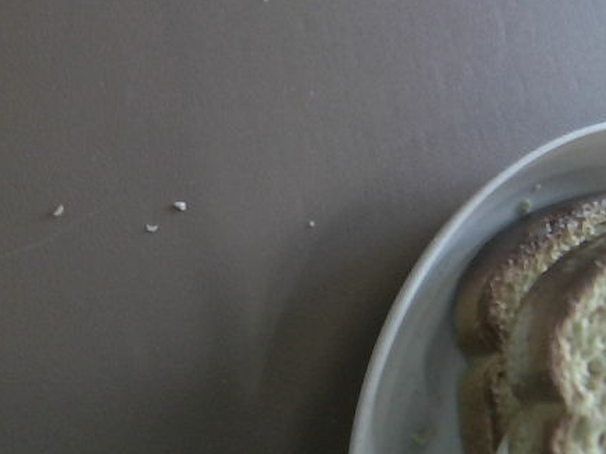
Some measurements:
Quick one: depth of the point at (250,295)? I need it in inches. Just the number.
6.7

How far is the point at (581,343) from me, looking through this camera? I need it in inches. Just the number.
5.3

Would the point at (403,213) be more than 4.5 inches from the camera in this shot?
yes

So how far away from us is the point at (280,206) in this picture? I need it in inches. Just the number.
6.8

camera to the point at (297,82) distance pls
I need it in inches. Just the number.
7.0

how far is the point at (280,206) from the point at (21,107) in real life
I need it in inches. Just the number.
2.7

